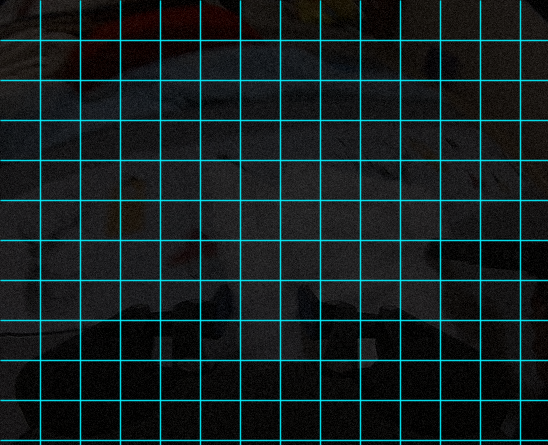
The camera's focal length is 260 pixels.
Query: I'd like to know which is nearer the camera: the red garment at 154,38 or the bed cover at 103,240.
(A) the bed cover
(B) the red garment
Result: A
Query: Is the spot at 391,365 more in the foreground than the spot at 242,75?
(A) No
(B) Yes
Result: B
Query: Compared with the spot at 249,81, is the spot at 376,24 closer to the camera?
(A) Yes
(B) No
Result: B
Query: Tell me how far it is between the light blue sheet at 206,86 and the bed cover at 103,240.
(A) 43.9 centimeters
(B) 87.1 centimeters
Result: A
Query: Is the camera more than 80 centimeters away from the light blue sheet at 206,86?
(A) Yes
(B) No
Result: B
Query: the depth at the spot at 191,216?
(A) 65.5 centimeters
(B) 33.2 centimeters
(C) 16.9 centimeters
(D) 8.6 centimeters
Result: B
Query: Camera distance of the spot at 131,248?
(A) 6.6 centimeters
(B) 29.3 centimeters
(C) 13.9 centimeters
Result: B
